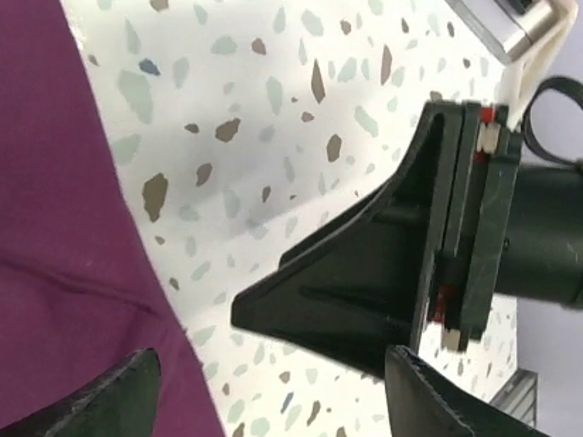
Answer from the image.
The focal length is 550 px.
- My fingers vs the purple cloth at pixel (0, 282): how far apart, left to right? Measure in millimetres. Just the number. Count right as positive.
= -102
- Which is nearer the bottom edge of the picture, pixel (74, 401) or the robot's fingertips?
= pixel (74, 401)
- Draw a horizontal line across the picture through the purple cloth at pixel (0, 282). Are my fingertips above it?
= no
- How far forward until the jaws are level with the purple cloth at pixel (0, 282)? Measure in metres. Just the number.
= 0.048
